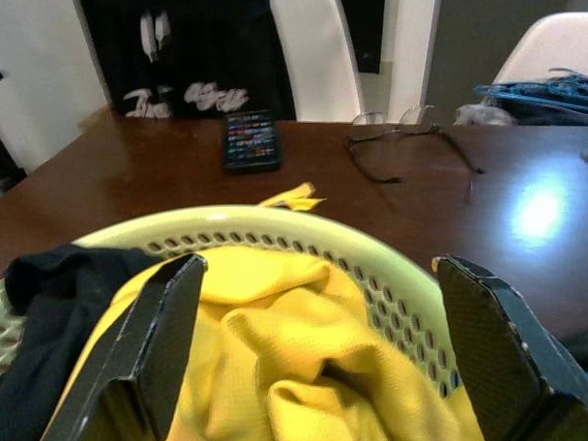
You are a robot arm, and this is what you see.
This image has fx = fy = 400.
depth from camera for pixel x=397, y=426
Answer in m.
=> 0.148 meters
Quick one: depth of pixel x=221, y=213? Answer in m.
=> 0.273 meters
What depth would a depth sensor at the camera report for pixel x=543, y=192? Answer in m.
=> 0.448 meters
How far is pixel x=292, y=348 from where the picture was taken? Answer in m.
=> 0.157 meters
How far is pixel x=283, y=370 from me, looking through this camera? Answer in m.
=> 0.157 meters
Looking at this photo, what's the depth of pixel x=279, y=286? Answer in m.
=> 0.213 meters
